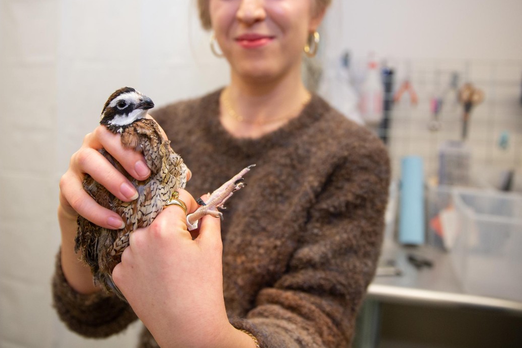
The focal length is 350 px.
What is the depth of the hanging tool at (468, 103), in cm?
143.8
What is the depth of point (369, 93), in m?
1.53
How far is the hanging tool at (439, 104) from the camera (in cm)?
149.3
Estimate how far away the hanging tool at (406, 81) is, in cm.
150.8
